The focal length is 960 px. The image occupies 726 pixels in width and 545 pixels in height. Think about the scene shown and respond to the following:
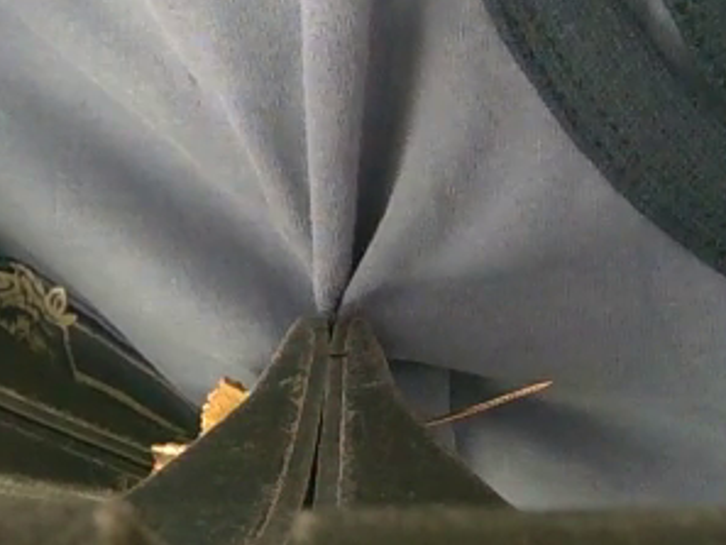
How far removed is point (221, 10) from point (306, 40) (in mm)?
19

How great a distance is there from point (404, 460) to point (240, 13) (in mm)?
87

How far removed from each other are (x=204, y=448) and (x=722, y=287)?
0.246ft

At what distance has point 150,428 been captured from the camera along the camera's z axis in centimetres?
17.8

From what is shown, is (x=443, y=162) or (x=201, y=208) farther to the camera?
(x=201, y=208)

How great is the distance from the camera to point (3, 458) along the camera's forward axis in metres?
0.16

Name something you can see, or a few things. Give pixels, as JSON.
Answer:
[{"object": "brooch", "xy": [221, 404]}]

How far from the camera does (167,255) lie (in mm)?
176

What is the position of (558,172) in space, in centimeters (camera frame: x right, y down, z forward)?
(2.7, -1.4, 13.3)

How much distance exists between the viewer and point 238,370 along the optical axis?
0.580 feet

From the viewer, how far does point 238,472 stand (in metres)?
0.09

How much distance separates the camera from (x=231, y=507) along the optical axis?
78 mm

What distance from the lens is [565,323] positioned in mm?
142

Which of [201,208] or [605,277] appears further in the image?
[201,208]

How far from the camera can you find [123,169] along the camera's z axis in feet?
0.58

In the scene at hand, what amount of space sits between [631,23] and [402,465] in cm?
6.7

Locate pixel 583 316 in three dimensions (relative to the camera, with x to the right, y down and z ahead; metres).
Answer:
(0.032, 0.006, 0.141)
